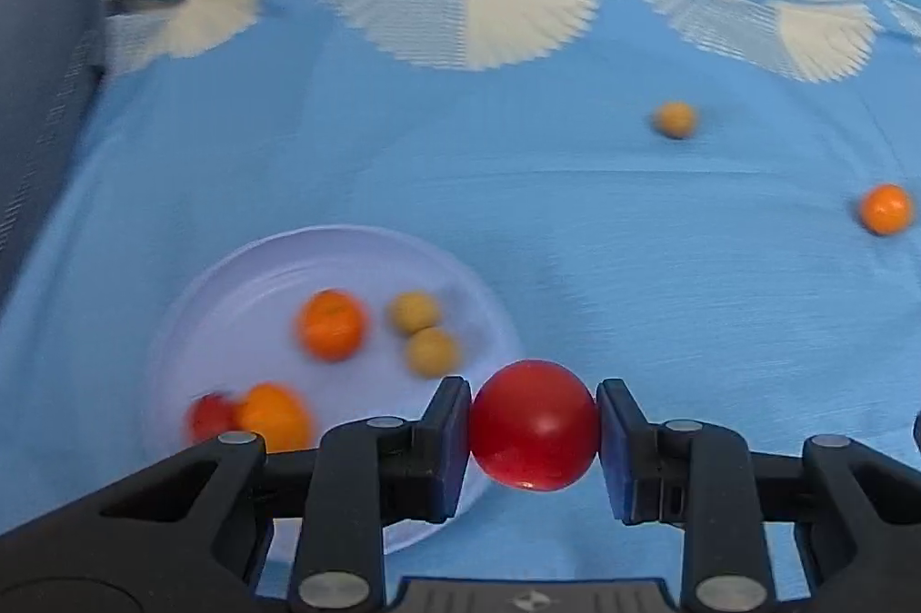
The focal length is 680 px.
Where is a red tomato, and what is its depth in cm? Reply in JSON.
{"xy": [531, 426], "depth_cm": 13.8}
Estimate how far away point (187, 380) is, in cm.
31.7
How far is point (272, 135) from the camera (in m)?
0.45
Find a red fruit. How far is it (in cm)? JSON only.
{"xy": [212, 415], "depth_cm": 29.3}
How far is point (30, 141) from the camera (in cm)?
37.3
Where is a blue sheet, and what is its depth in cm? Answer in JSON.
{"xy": [646, 259], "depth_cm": 41.9}
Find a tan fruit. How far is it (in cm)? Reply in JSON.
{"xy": [675, 121], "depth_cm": 48.0}
